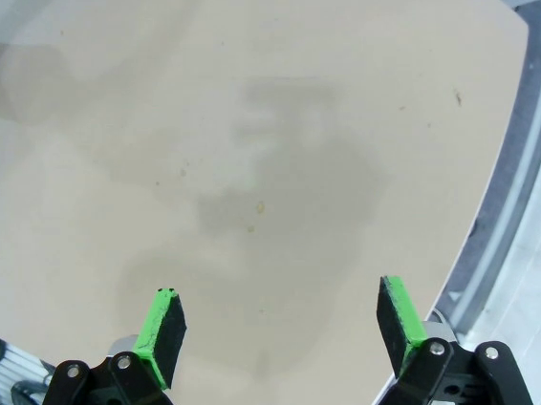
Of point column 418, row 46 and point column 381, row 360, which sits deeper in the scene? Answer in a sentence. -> Point column 381, row 360 is further away.
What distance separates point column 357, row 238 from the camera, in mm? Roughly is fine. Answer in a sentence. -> It's about 341 mm away.
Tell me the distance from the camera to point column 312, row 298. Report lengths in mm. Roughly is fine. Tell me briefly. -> 352 mm.
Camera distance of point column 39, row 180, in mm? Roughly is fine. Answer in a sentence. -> Point column 39, row 180 sits about 302 mm away.
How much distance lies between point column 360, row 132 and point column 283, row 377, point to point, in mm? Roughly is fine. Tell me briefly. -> Estimated: 289 mm.
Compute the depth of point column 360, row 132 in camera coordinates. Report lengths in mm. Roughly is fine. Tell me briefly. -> Estimated at 317 mm.
